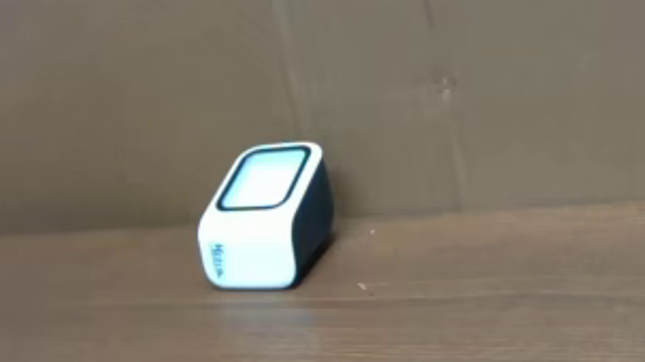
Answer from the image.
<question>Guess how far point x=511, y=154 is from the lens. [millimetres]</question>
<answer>617 millimetres</answer>
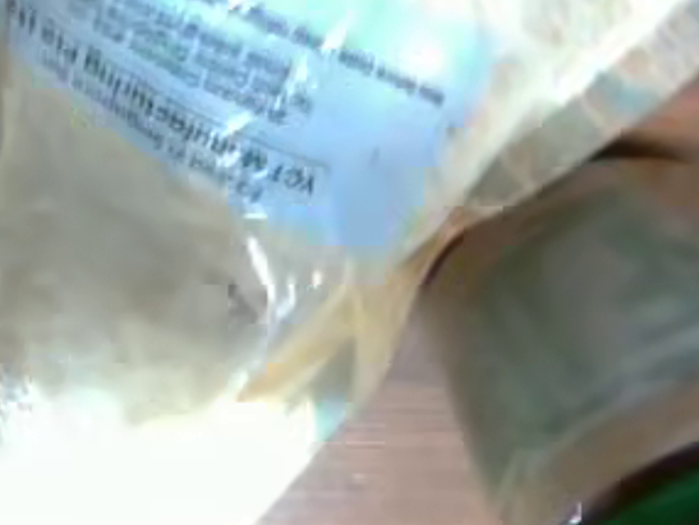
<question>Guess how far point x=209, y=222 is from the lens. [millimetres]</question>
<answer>123 millimetres</answer>
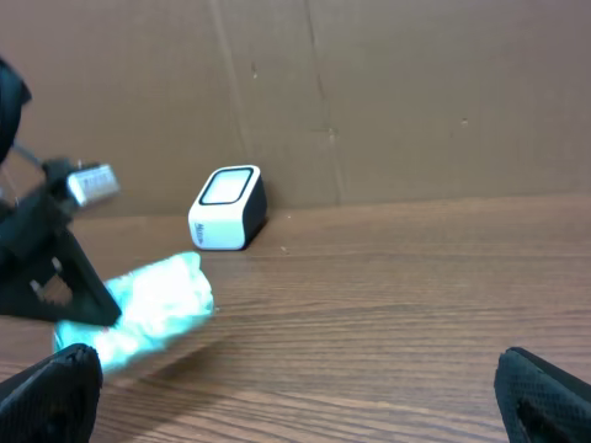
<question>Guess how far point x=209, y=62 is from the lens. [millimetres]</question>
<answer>630 millimetres</answer>
